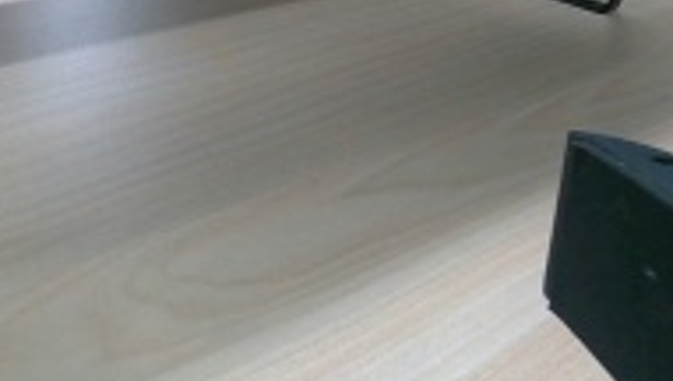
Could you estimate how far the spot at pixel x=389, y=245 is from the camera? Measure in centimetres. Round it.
21
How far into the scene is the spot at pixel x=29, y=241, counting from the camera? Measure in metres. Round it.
0.19
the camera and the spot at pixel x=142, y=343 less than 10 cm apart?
No
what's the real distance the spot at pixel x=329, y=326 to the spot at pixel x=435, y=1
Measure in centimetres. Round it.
26
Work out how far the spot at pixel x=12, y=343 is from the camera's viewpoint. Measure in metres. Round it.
0.16
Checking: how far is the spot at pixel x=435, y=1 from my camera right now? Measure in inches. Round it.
16
